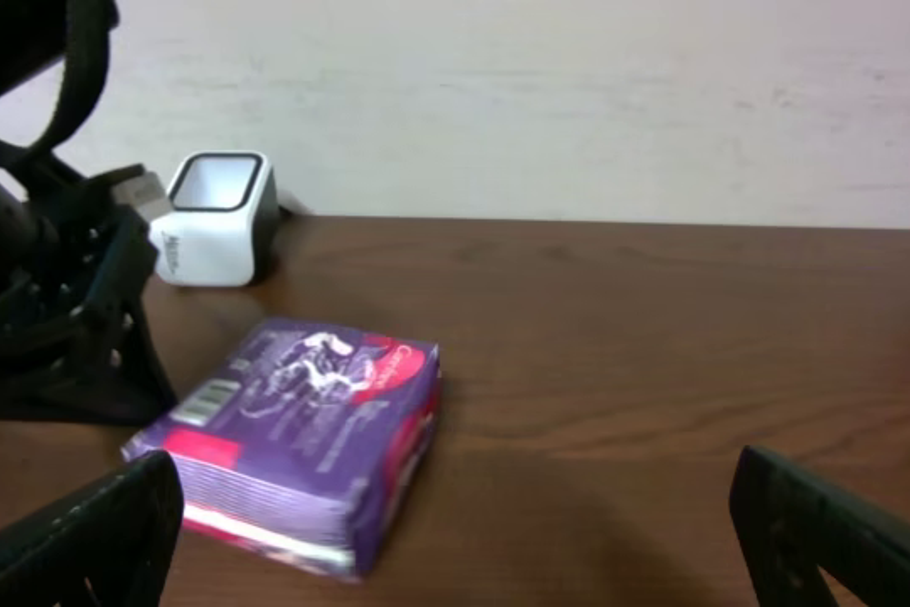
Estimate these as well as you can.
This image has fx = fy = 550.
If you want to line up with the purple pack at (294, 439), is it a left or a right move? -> Left.
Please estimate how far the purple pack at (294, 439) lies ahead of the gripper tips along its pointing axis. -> 4.8 in.
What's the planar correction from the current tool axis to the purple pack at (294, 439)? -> 2.7 in to the left, 3.3 in down.
